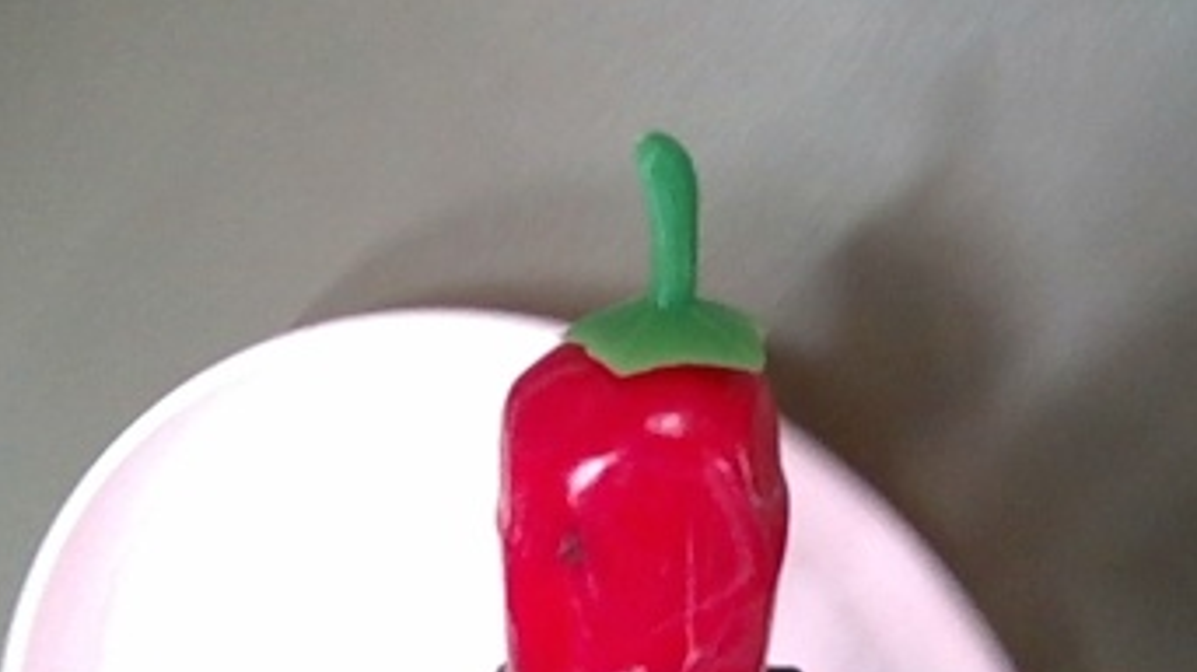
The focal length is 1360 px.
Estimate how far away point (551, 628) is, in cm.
12.3
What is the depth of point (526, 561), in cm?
12.3
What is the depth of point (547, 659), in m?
0.124
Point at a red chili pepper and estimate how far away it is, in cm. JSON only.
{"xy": [645, 505], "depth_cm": 11.8}
